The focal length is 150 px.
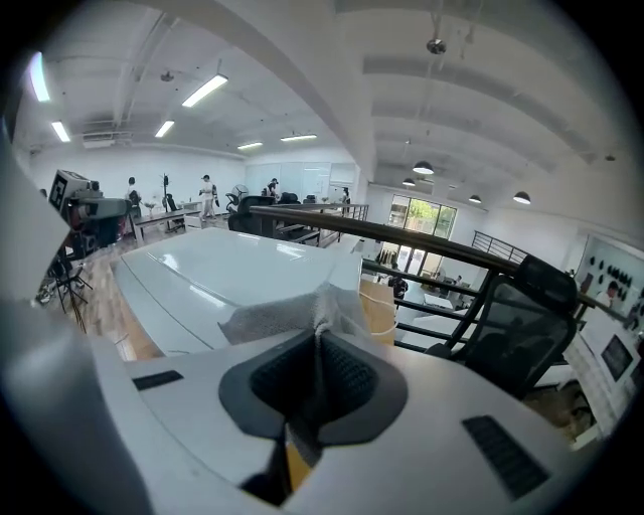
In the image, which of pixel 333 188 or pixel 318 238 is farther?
pixel 333 188

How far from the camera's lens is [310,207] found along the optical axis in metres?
1.79

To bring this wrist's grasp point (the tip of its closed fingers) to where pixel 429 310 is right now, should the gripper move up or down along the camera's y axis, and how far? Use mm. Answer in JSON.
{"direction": "down", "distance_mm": 281}

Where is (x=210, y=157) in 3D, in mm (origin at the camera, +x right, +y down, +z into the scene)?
(-4037, -3646, 4311)

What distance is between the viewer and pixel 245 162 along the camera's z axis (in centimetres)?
537.6

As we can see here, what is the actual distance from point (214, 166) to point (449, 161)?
8302mm

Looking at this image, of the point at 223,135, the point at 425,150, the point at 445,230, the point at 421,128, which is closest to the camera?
the point at 421,128

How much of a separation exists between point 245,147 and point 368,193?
17.828 ft

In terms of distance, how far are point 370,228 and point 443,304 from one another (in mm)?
6430

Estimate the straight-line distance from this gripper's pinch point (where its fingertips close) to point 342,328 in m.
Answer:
0.03

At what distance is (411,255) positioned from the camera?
269.51 inches

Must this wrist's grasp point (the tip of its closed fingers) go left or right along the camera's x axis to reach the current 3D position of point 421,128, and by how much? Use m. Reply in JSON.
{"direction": "right", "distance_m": 2.593}

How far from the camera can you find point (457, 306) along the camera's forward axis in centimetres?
483.9

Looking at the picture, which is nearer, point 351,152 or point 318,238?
point 318,238

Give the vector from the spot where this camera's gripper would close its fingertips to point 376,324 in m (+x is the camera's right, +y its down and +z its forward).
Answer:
(0.198, 0.179, 0.375)

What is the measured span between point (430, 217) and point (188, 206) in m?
8.95

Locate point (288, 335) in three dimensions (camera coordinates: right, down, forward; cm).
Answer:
(-2.2, 5.3, 9.5)

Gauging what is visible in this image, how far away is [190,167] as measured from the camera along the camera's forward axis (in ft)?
12.67

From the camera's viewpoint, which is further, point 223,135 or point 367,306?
point 223,135

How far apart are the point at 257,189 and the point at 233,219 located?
550.0 centimetres

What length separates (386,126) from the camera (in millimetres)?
3300

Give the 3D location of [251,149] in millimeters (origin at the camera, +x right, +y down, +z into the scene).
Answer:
(-2771, -4266, 5042)

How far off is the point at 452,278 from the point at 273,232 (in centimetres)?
786.0

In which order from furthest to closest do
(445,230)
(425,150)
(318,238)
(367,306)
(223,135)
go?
1. (445,230)
2. (223,135)
3. (425,150)
4. (318,238)
5. (367,306)

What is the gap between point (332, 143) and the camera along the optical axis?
4349 mm

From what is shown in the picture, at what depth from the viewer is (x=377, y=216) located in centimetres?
661.0

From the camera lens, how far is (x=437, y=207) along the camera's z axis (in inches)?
204.32
